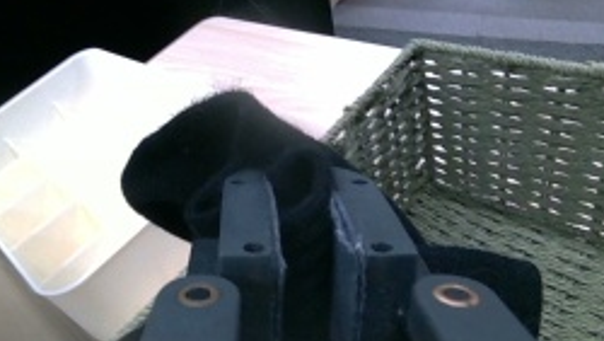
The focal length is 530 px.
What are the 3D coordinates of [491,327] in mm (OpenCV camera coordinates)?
(23, 19, 66)

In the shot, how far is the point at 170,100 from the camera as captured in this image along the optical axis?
0.481m

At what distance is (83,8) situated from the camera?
137.4 cm

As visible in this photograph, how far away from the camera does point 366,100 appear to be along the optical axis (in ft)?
0.963

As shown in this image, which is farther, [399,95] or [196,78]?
[196,78]

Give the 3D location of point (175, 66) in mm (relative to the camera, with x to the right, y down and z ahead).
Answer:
(-156, -128, 632)

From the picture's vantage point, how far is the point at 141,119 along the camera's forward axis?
51.4 cm

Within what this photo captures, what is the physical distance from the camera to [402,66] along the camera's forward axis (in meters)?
0.311

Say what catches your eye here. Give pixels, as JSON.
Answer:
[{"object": "black sock", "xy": [208, 163]}]

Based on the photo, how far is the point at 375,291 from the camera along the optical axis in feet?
0.258

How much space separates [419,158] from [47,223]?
0.942 feet

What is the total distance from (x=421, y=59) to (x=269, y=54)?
0.979 feet

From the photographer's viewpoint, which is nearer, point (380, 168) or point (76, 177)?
point (380, 168)

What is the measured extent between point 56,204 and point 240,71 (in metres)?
0.246

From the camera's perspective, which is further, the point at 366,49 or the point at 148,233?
the point at 366,49

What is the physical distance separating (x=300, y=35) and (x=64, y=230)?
341 mm

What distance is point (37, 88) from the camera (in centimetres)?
52.1

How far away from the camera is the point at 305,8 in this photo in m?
1.476
